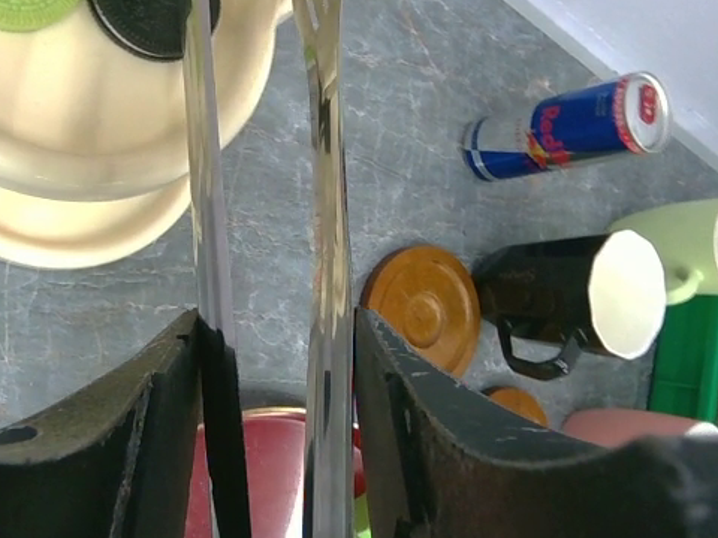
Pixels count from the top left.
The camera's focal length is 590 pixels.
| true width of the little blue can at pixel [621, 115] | 5 centimetres. |
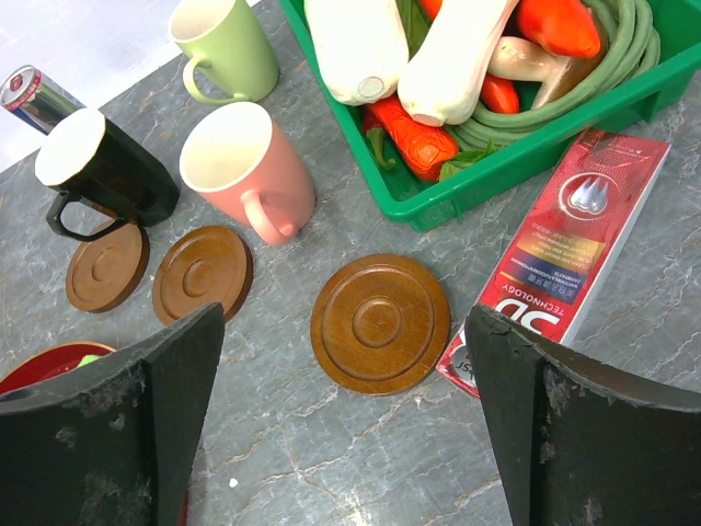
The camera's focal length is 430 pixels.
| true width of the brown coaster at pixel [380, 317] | 11 centimetres. |
